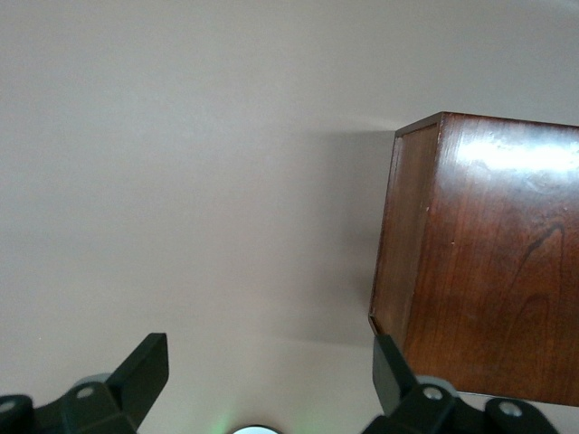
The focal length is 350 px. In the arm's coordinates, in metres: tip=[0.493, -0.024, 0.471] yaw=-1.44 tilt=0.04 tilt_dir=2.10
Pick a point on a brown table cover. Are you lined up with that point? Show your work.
Brown table cover: at (493, 262)
Going straight down, the gripper lands at: (296, 228)
Gap right in the picture ~ 0.243 m
Gap up in the picture ~ -0.020 m
Picture right, in the arm's axes = (cos(yaw), sin(yaw)) = (cos(-1.44), sin(-1.44)) = (0.130, -0.991)
Picture up, in the arm's axes = (-sin(yaw), cos(yaw)) = (0.991, 0.130)
Move = gap right * picture right + gap up * picture up = 0.243 * (0.130, -0.991) + (-0.020) * (0.991, 0.130) = (0.012, -0.243) m
Target = tip + move = (0.493, -0.024) + (0.012, -0.243) = (0.505, -0.267) m
Distance to move = sqrt(0.012**2 + (-0.243)**2) = 0.243 m
Lined up (within 0.02 m)? 0.243 >= 0.02, so no
